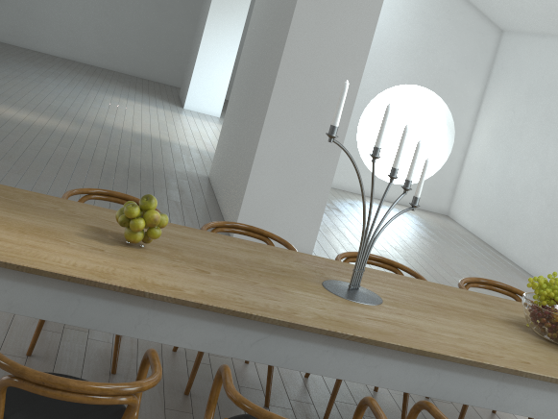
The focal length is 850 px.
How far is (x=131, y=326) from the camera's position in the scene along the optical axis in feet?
9.89

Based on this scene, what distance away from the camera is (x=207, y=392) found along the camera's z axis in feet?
14.0

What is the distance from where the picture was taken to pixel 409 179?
3685 mm

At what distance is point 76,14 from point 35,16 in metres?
0.92

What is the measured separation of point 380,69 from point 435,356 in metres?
8.37

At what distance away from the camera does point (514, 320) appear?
394 centimetres

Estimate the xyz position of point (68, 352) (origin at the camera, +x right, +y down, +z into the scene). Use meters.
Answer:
(-1.03, 0.69, 4.25)

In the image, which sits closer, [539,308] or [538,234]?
[539,308]

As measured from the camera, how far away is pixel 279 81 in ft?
22.8

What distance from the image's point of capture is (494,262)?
942cm

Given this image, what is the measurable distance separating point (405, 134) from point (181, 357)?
1.83 m

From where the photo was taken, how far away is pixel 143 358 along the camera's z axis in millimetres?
2822

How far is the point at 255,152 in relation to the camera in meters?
7.08

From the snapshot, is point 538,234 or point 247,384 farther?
point 538,234

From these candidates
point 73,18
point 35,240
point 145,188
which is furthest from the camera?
point 73,18

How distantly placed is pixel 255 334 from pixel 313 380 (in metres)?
1.77

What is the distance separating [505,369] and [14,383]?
180 cm

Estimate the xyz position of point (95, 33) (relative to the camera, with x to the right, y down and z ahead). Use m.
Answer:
(-4.20, -4.02, 19.14)

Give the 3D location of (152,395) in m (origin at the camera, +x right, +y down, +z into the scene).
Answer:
(-0.59, 0.86, 4.06)

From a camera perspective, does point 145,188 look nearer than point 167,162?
Yes

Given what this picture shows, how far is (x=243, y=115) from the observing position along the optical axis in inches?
324

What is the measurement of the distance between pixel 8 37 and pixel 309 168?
13.8m

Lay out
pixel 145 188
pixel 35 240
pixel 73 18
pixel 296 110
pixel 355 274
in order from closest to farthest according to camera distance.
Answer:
pixel 35 240 < pixel 355 274 < pixel 296 110 < pixel 145 188 < pixel 73 18
